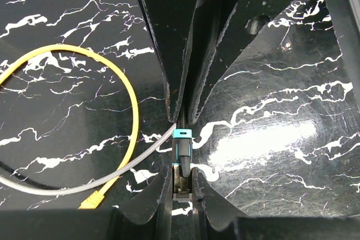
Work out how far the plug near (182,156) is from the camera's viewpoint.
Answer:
5.4 in.
